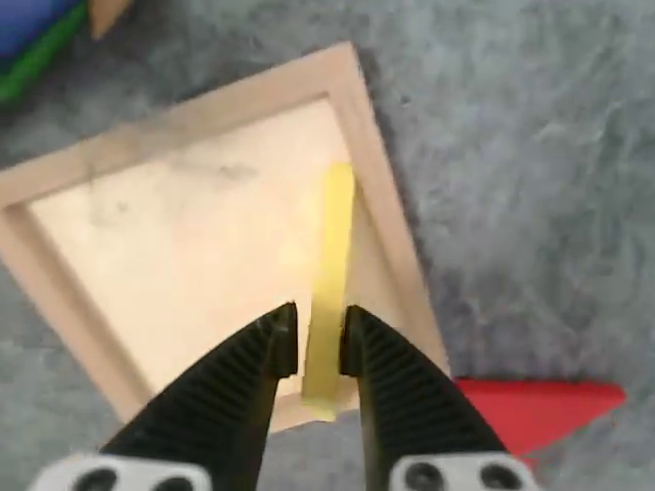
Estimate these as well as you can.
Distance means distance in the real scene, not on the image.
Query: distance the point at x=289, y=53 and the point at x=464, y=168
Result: 6.3 centimeters
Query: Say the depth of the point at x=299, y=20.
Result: 12.9 centimeters
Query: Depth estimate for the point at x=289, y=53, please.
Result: 13.2 centimeters
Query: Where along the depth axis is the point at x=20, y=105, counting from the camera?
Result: 13.5 centimeters
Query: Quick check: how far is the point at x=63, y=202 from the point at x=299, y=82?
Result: 8.3 centimeters
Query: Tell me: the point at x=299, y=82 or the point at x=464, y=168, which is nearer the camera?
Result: the point at x=299, y=82
